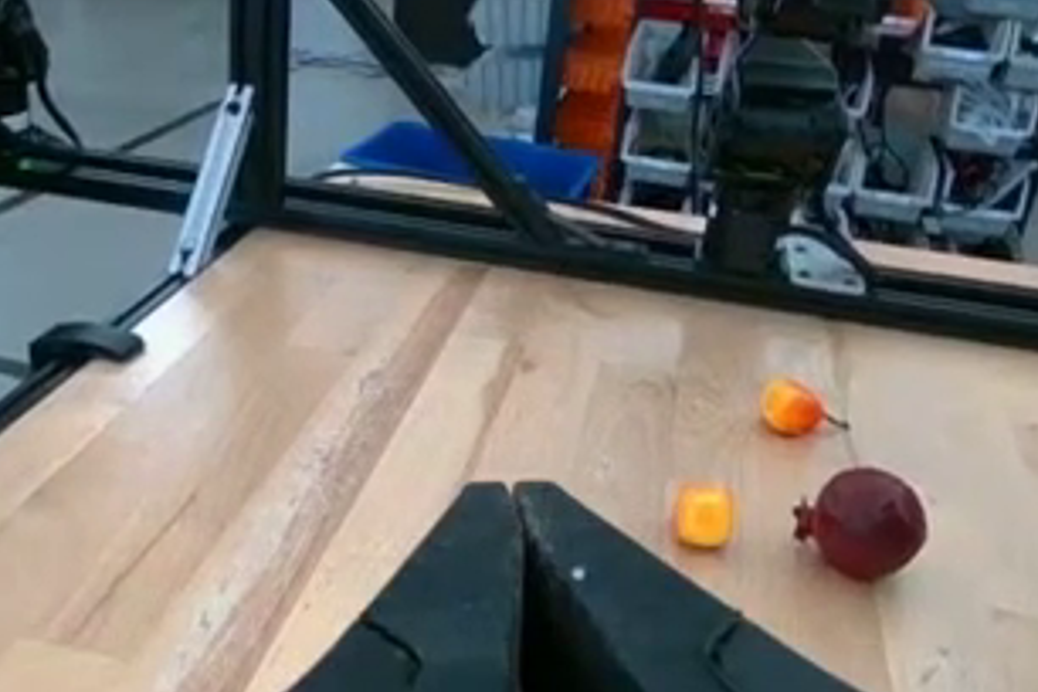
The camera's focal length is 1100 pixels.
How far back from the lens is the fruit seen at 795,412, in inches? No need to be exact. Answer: 24
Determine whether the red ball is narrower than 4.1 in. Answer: Yes.
